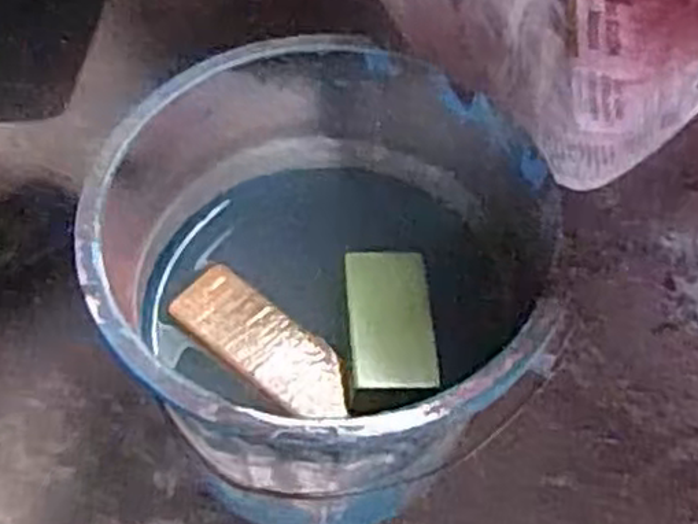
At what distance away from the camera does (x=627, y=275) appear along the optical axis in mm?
797

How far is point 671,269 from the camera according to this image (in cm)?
80.2

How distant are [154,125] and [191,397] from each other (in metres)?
0.183

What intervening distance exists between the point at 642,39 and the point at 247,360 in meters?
0.326

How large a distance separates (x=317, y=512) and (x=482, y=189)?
226 millimetres

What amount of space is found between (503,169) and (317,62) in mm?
134

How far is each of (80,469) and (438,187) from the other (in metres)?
0.311

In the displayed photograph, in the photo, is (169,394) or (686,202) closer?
(169,394)

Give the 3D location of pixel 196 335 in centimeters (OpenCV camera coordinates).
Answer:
(-9.3, 4.5, 58.6)

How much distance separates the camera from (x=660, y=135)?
0.737m

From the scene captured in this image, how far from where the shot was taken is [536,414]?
2.349 feet

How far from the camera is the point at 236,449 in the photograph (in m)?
0.514

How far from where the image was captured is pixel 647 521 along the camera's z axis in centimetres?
67.6

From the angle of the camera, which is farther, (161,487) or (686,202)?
(686,202)

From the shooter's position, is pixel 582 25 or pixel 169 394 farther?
pixel 582 25

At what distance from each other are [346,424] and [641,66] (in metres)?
0.343

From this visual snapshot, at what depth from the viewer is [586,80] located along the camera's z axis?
27.01 inches

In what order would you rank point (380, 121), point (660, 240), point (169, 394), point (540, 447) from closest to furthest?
point (169, 394) < point (380, 121) < point (540, 447) < point (660, 240)

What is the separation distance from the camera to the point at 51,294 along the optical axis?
71.7 cm

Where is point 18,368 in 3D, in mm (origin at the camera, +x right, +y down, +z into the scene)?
(-239, 77, 687)

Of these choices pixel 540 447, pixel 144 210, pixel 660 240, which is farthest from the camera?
pixel 660 240

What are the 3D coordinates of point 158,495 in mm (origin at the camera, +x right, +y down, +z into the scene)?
(-130, 159, 649)

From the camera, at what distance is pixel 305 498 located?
56.1 centimetres
